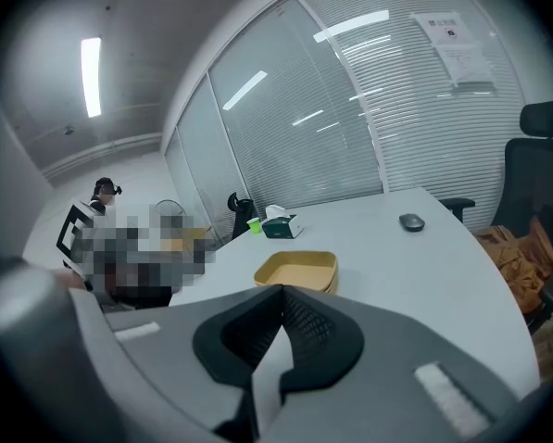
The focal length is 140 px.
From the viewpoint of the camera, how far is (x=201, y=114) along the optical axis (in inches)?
48.42

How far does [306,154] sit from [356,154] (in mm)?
307

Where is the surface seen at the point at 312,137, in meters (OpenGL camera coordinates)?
(0.216, 0.511, -0.756)

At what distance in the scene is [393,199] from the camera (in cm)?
51.0

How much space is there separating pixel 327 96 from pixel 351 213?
0.669 meters

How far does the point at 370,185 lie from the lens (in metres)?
0.681

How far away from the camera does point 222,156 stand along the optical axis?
1.290 meters

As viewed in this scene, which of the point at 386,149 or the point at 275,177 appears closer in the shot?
the point at 386,149

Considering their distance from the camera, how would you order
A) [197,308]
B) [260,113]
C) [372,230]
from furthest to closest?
[260,113] > [372,230] > [197,308]

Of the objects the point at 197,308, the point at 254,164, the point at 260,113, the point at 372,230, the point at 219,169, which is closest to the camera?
the point at 197,308

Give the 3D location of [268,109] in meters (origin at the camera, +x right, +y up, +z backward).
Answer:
(-0.066, 0.784, -0.826)

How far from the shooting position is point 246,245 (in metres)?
0.663

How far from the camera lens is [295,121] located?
0.768m

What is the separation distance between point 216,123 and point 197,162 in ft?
2.160

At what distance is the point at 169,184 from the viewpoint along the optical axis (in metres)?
2.468

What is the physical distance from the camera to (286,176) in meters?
0.982

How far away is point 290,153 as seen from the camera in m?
0.886

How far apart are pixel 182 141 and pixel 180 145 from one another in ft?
0.359

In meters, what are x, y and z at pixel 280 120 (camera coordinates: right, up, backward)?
(0.019, 0.683, -0.817)

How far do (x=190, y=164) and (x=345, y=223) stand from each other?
2140 mm

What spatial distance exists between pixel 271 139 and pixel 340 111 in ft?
1.629

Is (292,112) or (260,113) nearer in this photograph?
(292,112)
